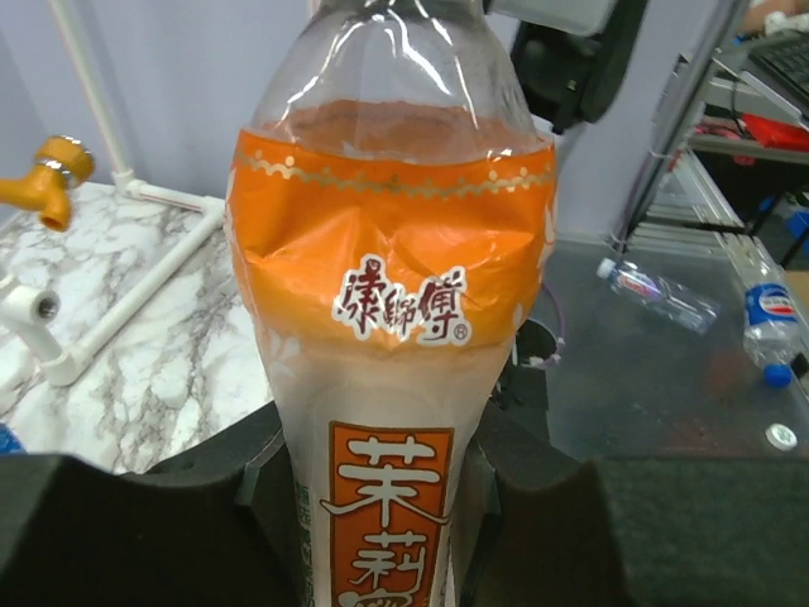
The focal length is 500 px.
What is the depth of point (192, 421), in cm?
58.4
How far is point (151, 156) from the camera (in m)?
0.900
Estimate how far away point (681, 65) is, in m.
0.694
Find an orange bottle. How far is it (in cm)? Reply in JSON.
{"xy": [392, 189], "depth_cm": 7.5}
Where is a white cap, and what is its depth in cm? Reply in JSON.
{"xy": [604, 268], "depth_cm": 79.8}
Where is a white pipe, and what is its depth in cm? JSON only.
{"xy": [82, 68], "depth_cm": 71.5}
